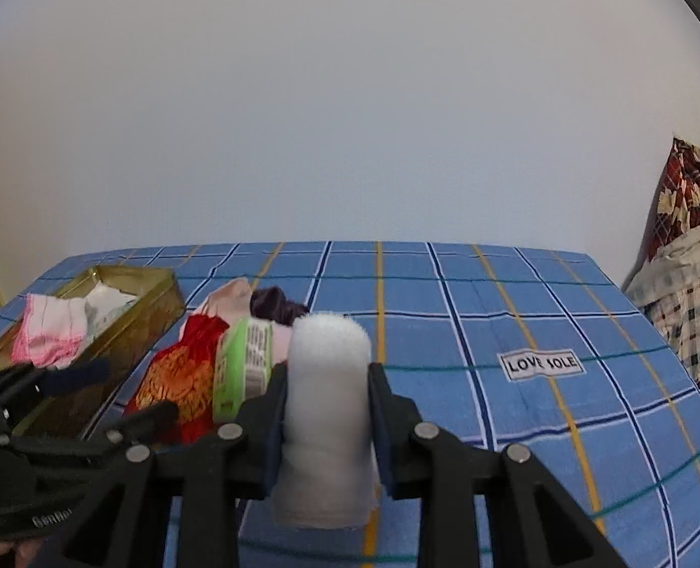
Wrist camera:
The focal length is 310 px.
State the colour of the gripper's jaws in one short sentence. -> The gripper's jaws are black.
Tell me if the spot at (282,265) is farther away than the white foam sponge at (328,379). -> Yep
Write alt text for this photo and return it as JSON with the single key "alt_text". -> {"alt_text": "A robot gripper holds a fluffy white roll above a blue checked cloth, with colourful packets and an open box of cloths to the left."}
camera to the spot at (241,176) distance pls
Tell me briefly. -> The z-distance from the camera to the spot at (241,176) is 483 millimeters.
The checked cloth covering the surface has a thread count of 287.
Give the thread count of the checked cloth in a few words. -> Thread count of 287
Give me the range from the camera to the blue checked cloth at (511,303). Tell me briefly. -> The distance between the lens and the blue checked cloth at (511,303) is 340 millimeters.
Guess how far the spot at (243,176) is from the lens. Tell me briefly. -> The camera is separated from the spot at (243,176) by 481 millimeters.
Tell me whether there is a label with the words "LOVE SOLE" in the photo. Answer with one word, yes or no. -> Yes
